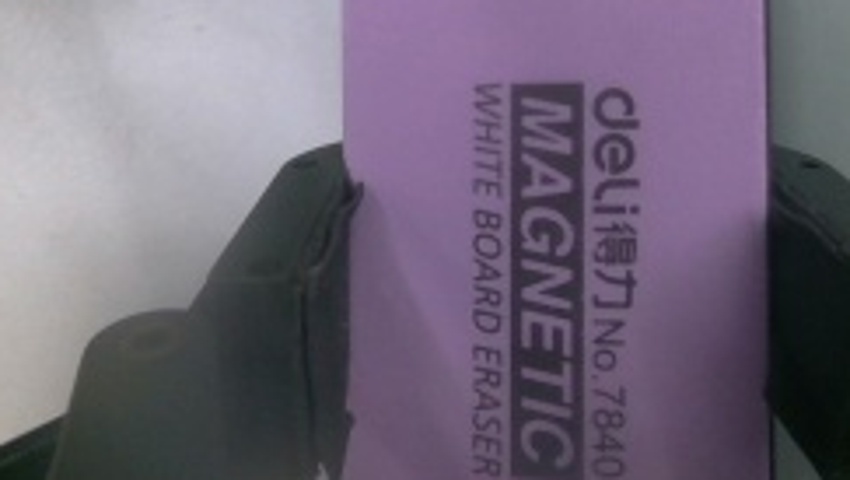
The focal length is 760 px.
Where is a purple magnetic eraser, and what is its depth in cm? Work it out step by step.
Position in the image: (557, 99)
Endpoints: (365, 189), (764, 189)
Span in pixels = 764 - 365 = 399 px
True span: about 4.6 cm
Depth = focal length * true span / span in pixels = 760 * 4.6 / 399 = 8.8 cm
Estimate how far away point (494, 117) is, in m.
0.090
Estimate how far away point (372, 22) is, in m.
0.093
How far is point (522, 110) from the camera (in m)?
0.089
